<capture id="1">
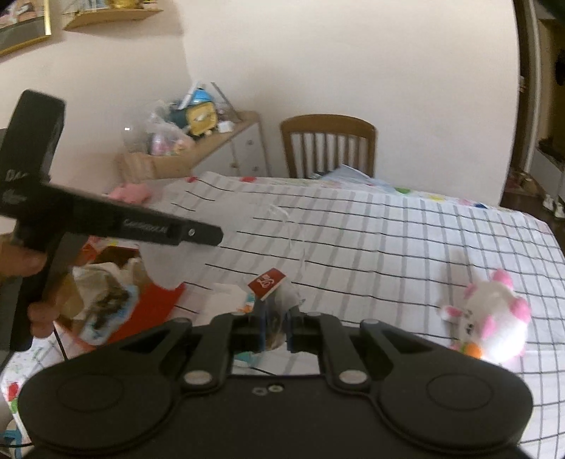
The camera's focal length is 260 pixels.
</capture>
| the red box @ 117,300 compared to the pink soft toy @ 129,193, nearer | the red box |
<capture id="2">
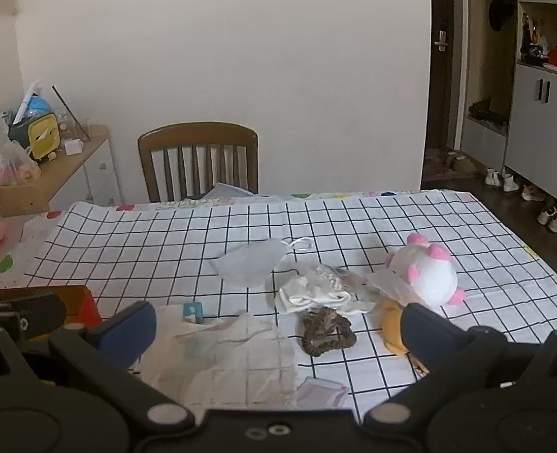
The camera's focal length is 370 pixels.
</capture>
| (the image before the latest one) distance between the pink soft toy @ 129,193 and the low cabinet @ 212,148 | 0.342 m |
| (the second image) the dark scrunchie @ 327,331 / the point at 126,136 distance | 1.210 m |
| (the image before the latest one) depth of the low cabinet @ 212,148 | 0.892 m |
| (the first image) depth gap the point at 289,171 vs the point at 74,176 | 0.609 m |
